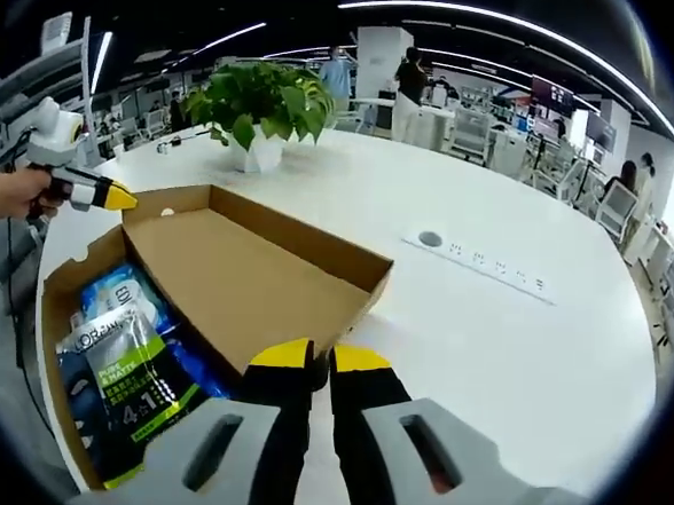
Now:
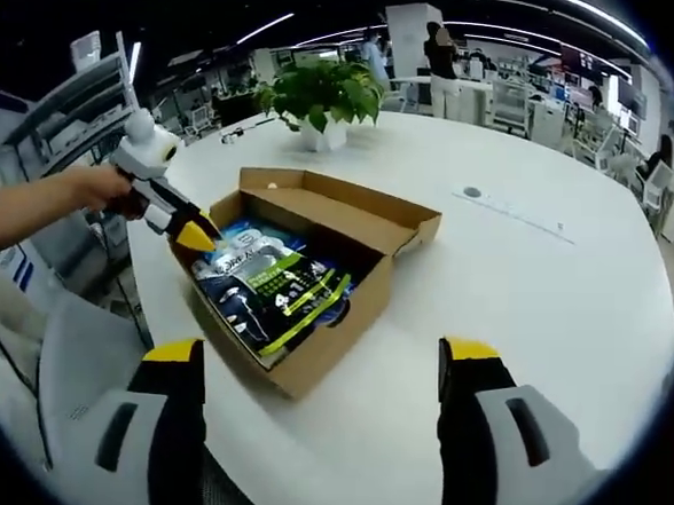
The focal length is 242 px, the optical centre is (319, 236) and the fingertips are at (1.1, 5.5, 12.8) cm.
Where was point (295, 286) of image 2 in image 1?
[147, 399]
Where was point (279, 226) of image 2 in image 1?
[154, 286]
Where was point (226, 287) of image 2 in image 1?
[77, 376]
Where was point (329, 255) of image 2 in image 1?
[198, 353]
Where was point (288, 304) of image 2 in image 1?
[136, 425]
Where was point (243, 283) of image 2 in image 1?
[93, 375]
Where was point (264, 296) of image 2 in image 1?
[111, 403]
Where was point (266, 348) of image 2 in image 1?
[113, 479]
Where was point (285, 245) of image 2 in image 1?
[153, 321]
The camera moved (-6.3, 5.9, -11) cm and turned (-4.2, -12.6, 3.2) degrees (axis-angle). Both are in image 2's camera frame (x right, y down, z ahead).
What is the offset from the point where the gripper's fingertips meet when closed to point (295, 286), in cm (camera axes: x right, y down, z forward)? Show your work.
Match in image 1: (147, 399)
Lens distortion: too large to triangulate
Depth ≈ 24.9 cm
Right of the camera = (x − centre x) × depth / focal length = (295 − 319) × 24.9 / 242 = -2.5 cm
Down from the camera = (y − centre y) × depth / focal length = (286 − 236) × 24.9 / 242 = 5.1 cm
Offset = (right, down, depth) − fingertips = (-2.5, 5.1, 24.9) − (1.1, 5.5, 12.8) = (-3.6, -0.4, 12.1) cm
Between the fingers? no
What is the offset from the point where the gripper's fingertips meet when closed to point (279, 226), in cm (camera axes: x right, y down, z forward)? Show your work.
Match in image 1: (154, 286)
Lens distortion: too large to triangulate
Depth ≈ 35.1 cm
Right of the camera ≈ -6.0 cm
Down from the camera ≈ -1.5 cm
Offset = (right, down, depth) − fingertips = (-6.0, -1.5, 35.1) − (1.1, 5.5, 12.8) = (-7.1, -7.0, 22.3) cm
Between the fingers? no
